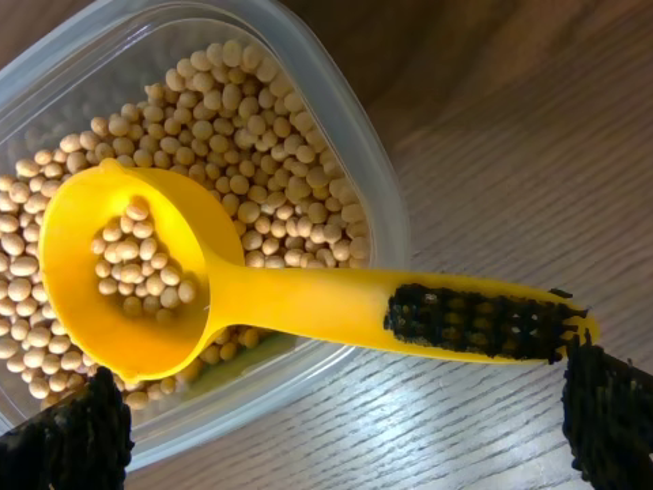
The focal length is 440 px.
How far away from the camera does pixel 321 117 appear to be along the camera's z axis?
11.6 cm

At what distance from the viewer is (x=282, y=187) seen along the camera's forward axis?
14.5 cm

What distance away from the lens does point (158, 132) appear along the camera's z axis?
15.0 cm

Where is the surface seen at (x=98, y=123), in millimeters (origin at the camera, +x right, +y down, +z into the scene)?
(-76, -41, 146)

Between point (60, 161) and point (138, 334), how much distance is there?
6.5 cm

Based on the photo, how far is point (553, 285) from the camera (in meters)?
0.179

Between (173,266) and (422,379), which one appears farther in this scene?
(422,379)

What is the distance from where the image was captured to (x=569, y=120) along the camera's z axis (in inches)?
6.49

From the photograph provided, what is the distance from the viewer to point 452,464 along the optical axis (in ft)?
0.669

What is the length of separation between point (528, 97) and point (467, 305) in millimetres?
100

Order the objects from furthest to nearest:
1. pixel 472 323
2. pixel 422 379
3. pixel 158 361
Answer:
pixel 422 379, pixel 158 361, pixel 472 323

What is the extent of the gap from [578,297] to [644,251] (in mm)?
30

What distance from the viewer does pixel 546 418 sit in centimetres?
19.2

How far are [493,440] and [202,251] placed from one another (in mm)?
158

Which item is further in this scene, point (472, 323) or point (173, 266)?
point (173, 266)

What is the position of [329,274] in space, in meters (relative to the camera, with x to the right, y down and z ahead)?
(0.001, 0.008, 0.118)

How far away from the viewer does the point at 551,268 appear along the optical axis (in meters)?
0.178

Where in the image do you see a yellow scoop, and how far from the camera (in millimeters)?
(131, 274), 158 millimeters
